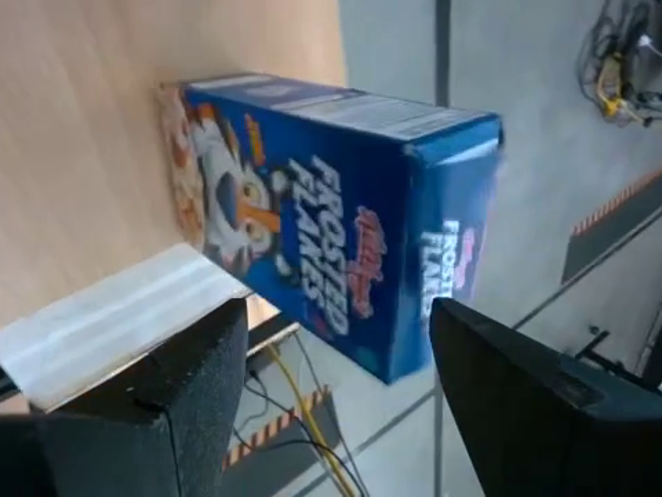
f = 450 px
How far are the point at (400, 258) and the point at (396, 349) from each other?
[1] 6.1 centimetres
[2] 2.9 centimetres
2
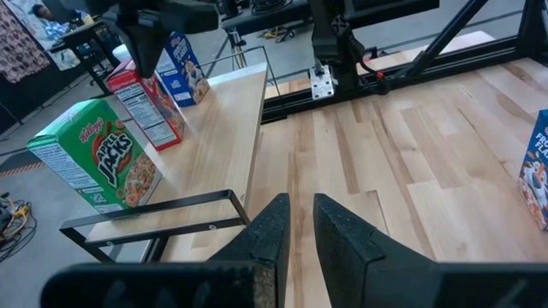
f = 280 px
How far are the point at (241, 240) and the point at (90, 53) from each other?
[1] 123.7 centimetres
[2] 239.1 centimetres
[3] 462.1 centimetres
3
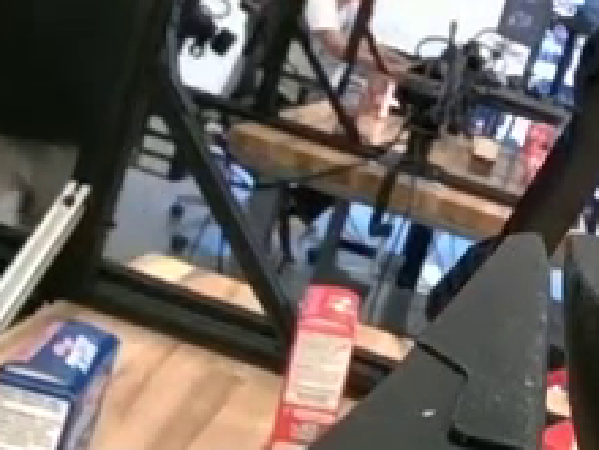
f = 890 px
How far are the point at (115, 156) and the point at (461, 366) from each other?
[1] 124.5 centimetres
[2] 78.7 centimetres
2
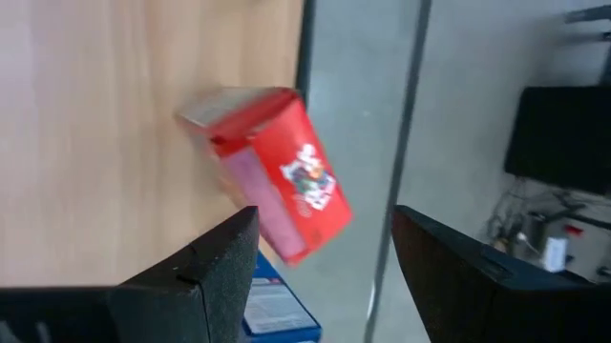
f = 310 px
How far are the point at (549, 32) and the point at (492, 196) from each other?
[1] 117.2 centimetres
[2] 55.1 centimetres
1
